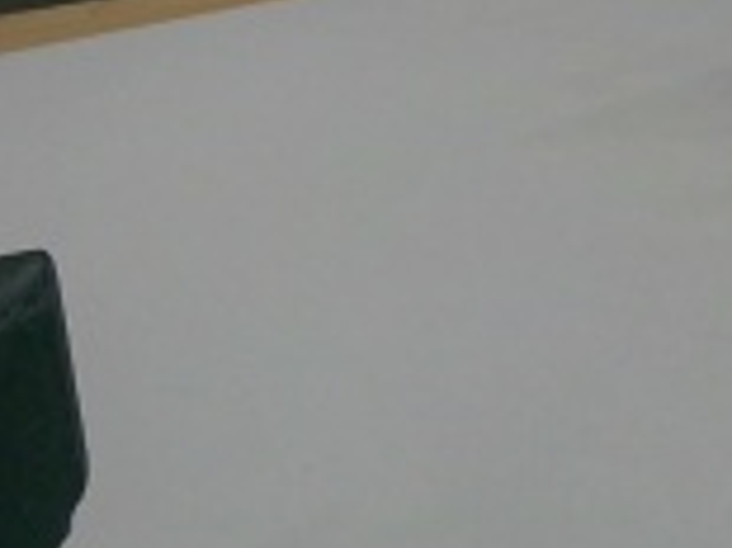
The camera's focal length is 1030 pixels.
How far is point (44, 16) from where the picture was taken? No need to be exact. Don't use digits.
forty-seven centimetres
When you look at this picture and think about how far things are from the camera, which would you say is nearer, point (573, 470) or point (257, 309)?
point (573, 470)
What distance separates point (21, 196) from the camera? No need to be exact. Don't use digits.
twenty-eight centimetres
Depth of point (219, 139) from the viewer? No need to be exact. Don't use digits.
thirty-one centimetres
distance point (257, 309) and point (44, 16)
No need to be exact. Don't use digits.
twenty-eight centimetres
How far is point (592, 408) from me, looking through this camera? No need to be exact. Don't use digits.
twenty centimetres
